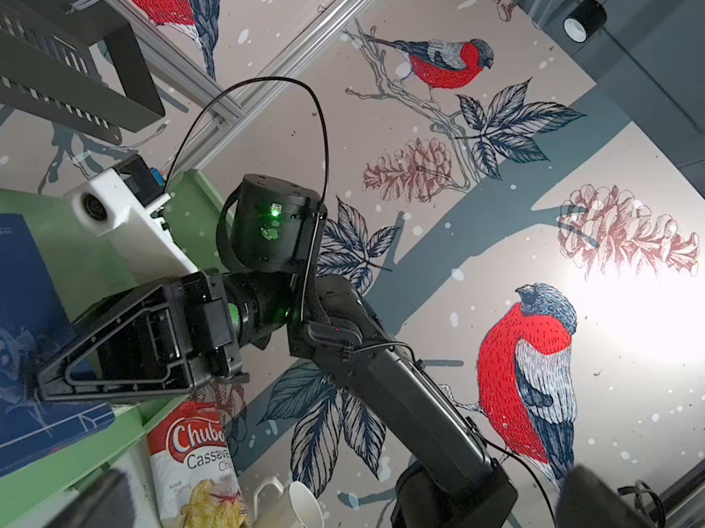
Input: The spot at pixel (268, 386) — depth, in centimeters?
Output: Roughly 91.4 centimeters from the viewpoint.
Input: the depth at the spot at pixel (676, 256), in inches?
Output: 31.6 inches.
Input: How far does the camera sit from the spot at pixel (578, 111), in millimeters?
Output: Around 803 millimeters.
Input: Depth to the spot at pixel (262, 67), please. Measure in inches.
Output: Close to 33.8 inches.
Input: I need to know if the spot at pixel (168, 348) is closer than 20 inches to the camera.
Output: yes
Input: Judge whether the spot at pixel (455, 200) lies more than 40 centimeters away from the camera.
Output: yes
